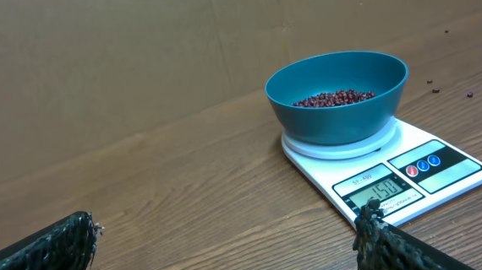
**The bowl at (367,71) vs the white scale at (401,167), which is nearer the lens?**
white scale

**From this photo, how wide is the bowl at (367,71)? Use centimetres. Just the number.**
13.8

